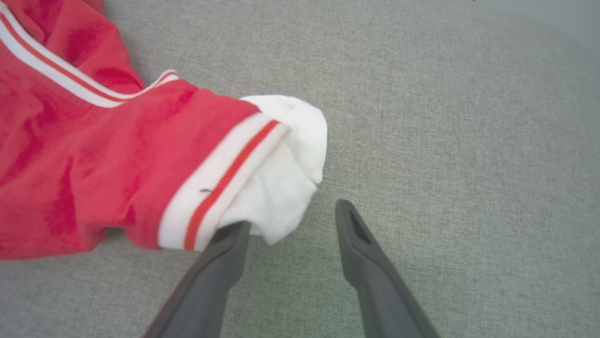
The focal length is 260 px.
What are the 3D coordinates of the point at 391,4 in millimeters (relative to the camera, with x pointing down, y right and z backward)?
(-163, 91, -257)

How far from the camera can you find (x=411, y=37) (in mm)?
235

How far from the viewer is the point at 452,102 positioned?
0.210 metres

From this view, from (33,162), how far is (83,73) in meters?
0.058

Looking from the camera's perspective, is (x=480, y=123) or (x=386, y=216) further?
(x=480, y=123)

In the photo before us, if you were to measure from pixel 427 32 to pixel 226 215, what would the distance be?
0.255 m

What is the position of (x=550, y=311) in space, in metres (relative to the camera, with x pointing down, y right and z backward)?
(0.087, 0.153, -0.160)

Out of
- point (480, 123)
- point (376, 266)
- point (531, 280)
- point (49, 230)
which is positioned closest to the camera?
point (376, 266)

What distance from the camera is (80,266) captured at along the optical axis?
0.140m

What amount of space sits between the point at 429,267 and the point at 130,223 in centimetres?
15.8

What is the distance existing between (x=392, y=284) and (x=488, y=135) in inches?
7.10

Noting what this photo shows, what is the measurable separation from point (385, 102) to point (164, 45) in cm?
17.6

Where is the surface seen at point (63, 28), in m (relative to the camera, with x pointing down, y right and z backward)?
(-0.092, -0.155, -0.158)

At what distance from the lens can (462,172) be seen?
0.611 feet

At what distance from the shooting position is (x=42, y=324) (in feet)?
0.431

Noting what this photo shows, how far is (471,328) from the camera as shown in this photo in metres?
0.151

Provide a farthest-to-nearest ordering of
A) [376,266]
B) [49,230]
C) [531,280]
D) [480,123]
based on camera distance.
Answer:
[480,123] → [531,280] → [49,230] → [376,266]

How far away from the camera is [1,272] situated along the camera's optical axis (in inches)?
5.38

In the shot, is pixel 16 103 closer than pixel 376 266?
No

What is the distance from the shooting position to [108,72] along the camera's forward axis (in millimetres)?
152

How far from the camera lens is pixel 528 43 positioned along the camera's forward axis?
265 millimetres

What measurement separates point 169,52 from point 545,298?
30.5 centimetres
